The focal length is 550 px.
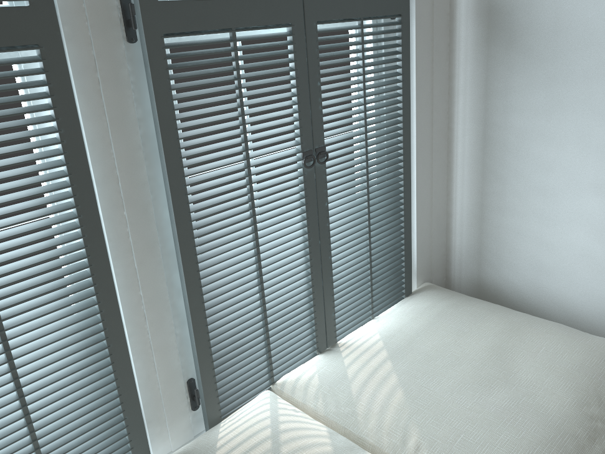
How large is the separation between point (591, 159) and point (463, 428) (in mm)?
869

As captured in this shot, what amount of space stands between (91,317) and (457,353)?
944 mm

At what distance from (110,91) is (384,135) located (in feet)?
2.70

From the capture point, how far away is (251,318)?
54.6 inches

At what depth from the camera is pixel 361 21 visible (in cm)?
146

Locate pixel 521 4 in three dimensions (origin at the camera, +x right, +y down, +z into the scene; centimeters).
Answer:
(63, -64, 161)

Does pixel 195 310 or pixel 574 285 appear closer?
pixel 195 310

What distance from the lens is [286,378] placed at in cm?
151

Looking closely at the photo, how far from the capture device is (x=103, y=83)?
3.49ft

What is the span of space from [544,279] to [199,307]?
1.16 meters

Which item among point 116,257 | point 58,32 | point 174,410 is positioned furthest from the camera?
point 174,410

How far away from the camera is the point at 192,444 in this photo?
1.28 meters

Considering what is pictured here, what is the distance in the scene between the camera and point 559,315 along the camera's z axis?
1805 millimetres

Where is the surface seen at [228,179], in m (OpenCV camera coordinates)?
(-0.17, -0.11, 1.26)

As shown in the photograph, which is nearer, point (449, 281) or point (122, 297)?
point (122, 297)

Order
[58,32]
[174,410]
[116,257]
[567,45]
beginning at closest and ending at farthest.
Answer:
[58,32]
[116,257]
[174,410]
[567,45]

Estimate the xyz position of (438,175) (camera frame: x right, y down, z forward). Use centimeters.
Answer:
(47, -18, 192)

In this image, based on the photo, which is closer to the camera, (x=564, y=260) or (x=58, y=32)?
(x=58, y=32)

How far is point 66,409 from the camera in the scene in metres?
1.09

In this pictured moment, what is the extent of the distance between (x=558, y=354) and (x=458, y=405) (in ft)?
1.13

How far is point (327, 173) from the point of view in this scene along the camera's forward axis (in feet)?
4.87

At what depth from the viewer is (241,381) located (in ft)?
4.62

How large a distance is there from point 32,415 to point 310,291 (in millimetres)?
751
